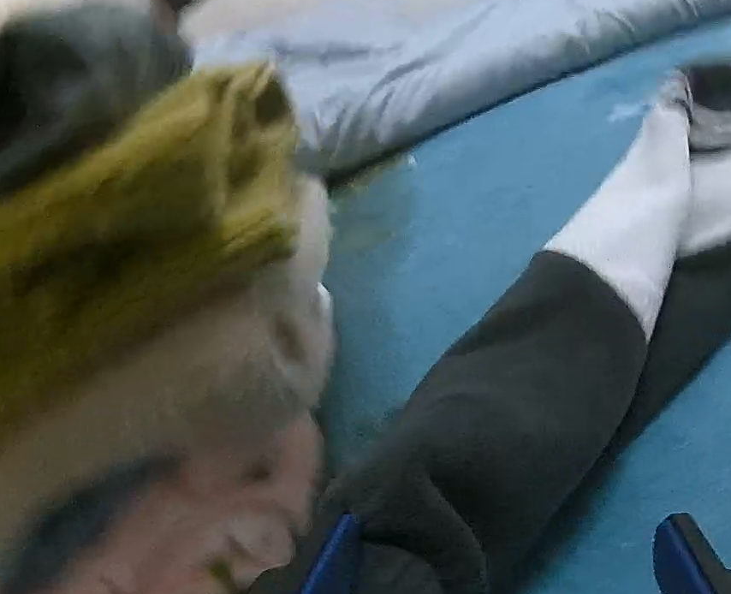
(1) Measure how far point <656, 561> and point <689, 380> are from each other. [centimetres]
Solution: Approximately 6.9 cm.
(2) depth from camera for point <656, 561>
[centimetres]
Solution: Approximately 8.7 cm.
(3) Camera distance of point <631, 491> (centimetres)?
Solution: Approximately 12.0 cm.
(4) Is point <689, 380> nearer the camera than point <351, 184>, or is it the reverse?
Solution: Point <689, 380>.
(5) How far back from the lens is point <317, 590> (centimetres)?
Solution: Approximately 7.9 cm.
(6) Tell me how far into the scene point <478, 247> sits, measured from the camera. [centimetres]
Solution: Approximately 27.3 cm.
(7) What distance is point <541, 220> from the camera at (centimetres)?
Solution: Approximately 26.2 cm.
